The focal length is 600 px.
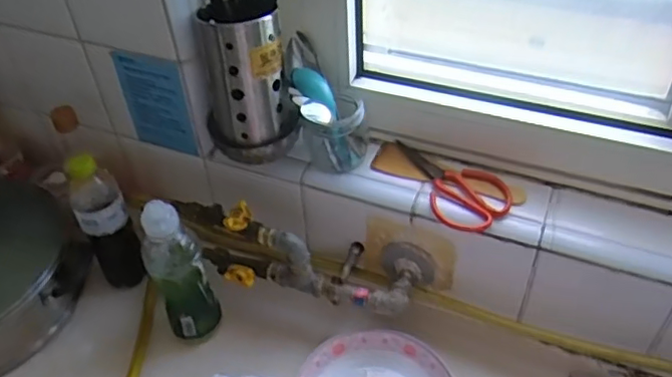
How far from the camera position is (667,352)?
0.69 metres

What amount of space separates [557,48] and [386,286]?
1.173 ft

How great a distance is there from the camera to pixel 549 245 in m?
0.69

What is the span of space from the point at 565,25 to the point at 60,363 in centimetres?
80.4

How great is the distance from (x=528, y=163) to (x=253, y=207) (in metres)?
0.39

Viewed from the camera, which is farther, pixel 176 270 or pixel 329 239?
pixel 329 239

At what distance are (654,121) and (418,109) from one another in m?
0.29

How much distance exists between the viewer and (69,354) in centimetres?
85.8

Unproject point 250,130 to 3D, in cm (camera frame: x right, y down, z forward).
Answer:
(-10.7, -7.2, 75.0)

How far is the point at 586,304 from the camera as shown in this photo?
2.480ft

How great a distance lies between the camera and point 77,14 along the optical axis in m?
0.77

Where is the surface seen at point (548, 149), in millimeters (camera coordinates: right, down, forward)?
(280, -51, 792)

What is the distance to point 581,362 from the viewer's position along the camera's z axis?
0.74m

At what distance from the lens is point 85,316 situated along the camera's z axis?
2.862 feet

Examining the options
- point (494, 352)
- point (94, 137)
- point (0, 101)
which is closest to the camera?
point (494, 352)

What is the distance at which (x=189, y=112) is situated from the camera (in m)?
0.79

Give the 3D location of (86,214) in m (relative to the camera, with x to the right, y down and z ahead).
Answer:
(-0.328, 0.034, 0.791)

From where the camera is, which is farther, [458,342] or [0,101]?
[0,101]

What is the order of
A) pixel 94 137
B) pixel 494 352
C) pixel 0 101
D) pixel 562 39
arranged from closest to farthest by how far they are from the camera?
pixel 562 39 → pixel 494 352 → pixel 94 137 → pixel 0 101

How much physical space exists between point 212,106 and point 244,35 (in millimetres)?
125

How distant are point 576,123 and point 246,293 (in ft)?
1.73

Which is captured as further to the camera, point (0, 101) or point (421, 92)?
point (0, 101)

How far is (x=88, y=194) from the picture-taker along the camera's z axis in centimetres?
78.4
